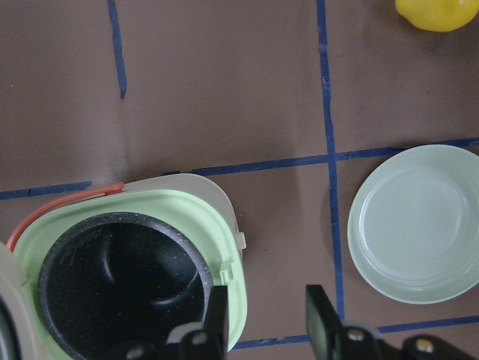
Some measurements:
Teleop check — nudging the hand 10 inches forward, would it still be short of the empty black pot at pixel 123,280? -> No.
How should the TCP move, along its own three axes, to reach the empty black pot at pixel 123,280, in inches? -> Left: 5.6 inches; down: 3.0 inches; forward: 8.5 inches.
